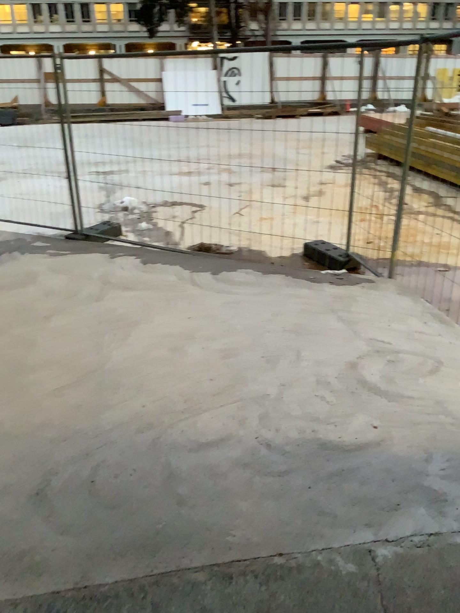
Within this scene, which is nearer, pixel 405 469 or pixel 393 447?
pixel 405 469

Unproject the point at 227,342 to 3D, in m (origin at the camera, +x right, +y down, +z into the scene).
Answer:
(-0.01, 0.26, 3.06)

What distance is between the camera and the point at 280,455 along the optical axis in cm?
205

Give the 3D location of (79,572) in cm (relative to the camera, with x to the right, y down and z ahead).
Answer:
(-46, 83, 154)

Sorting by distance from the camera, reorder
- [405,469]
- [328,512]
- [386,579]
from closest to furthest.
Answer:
[386,579]
[328,512]
[405,469]

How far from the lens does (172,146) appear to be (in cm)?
466

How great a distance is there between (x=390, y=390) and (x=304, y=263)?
2061 millimetres

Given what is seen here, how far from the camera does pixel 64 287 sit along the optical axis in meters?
4.12

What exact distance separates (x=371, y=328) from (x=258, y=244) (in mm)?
1727

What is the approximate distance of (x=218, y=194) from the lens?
15.1ft

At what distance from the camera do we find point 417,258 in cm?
368

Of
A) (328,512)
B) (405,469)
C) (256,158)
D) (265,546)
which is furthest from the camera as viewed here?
(256,158)

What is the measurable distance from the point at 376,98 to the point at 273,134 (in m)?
0.87

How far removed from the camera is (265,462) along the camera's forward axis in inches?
79.1

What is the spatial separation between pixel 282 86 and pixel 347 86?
513 millimetres

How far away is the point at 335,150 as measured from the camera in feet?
12.9

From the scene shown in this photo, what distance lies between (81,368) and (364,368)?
1.54m

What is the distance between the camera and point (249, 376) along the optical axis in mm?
2666

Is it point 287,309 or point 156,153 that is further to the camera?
point 156,153

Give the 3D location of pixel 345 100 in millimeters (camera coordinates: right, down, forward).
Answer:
(871, -1496, 3814)

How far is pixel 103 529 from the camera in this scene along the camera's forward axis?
67.1 inches

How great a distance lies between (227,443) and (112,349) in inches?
46.0

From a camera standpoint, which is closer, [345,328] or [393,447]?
[393,447]
